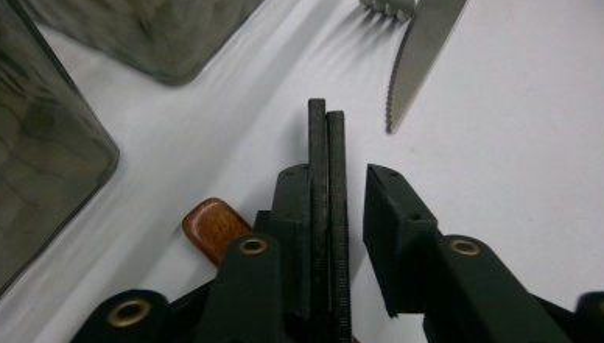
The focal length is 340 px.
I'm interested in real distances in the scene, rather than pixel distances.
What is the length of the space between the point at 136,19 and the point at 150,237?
0.231 feet

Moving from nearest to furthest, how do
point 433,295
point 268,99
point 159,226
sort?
point 433,295 < point 159,226 < point 268,99

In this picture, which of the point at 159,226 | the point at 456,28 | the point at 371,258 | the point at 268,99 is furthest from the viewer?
the point at 456,28

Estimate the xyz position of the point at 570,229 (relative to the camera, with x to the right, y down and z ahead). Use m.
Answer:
(0.103, 0.022, 0.127)

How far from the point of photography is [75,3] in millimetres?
117

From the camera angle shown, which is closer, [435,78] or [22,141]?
[22,141]

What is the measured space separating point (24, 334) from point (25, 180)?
4.6 cm

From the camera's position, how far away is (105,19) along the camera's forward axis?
0.116 m

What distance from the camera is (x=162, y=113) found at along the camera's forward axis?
0.430ft

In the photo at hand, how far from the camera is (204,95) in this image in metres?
0.136

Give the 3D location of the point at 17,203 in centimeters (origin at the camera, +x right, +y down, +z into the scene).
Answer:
(-7.2, 0.8, 8.7)

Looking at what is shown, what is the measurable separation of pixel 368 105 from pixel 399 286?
0.285ft

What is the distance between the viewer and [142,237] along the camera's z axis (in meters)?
0.111

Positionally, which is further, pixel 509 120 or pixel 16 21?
pixel 509 120

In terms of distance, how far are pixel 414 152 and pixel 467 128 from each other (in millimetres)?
29

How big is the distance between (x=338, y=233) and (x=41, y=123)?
0.255 feet

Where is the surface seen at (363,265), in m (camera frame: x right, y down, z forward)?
(0.019, 0.029, 0.103)

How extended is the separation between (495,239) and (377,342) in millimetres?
58

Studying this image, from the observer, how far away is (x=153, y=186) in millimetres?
118

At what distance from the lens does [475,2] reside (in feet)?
0.586

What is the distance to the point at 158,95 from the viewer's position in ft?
0.440

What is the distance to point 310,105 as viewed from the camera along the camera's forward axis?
107 millimetres

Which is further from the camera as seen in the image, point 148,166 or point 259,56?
point 259,56
